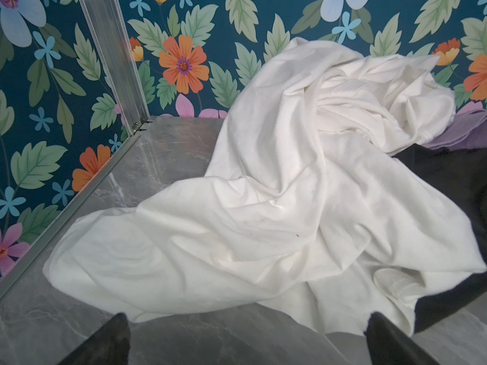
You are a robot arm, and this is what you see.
[request] Which vertical direction in image space decreases the gripper's distance from the small lilac cloth seen at (476, 130)?
[reply] Up.
[request] is the large white garment seen at (291, 196) right of your jaws? Yes or no?
[reply] Yes.
[request] In the wrist camera image, does the small lilac cloth seen at (476, 130) need to be moved right or left to be at the large white garment seen at (291, 196)?
[reply] Left.
[request] In this photo, which way must the large white garment seen at (291, 196) travel vertically to reach the small lilac cloth seen at (476, 130): up or down?
[reply] Up.
[request] Picture the gripper moving 30 cm forward the way it points: would its fingertips end up short of the large white garment seen at (291, 196)? Yes or no?
[reply] No.
